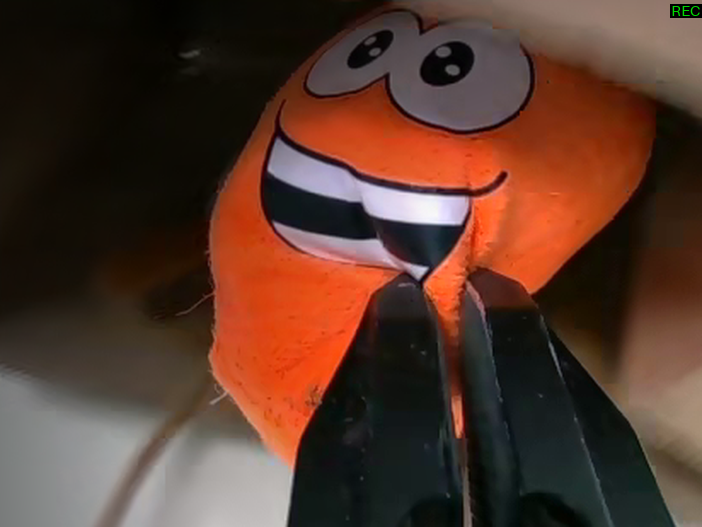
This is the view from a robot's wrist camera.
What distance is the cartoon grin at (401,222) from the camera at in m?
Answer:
About 0.101 m.
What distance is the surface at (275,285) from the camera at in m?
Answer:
0.114 m or so.
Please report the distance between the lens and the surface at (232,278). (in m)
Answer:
Depth: 0.119 m.
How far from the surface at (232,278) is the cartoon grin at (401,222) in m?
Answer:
It's about 0.035 m.
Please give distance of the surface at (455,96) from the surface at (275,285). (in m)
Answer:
My estimate is 0.043 m.
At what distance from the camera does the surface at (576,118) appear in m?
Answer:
Its depth is about 0.108 m.
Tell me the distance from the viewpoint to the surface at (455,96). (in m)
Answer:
0.107 m or so.
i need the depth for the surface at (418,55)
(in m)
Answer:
The camera is 0.113 m from the surface at (418,55).
